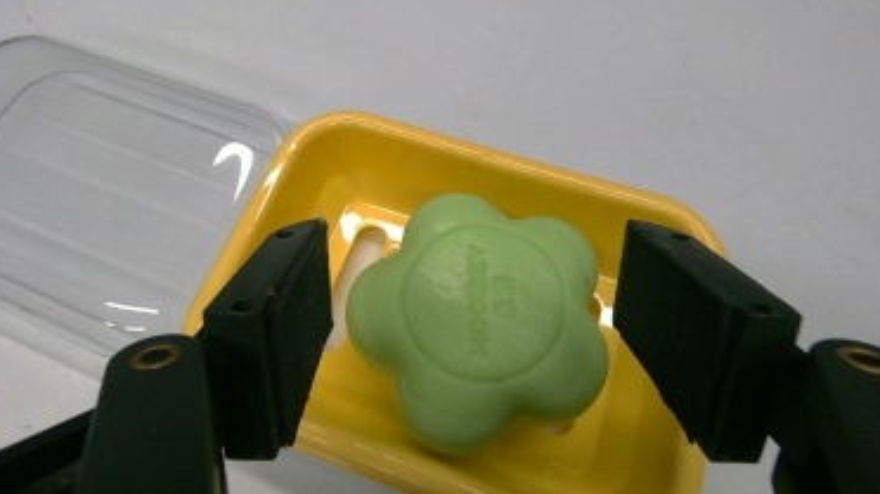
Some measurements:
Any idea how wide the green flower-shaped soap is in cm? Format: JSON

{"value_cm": 5.9}

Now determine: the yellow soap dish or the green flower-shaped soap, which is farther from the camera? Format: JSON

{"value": "yellow soap dish"}

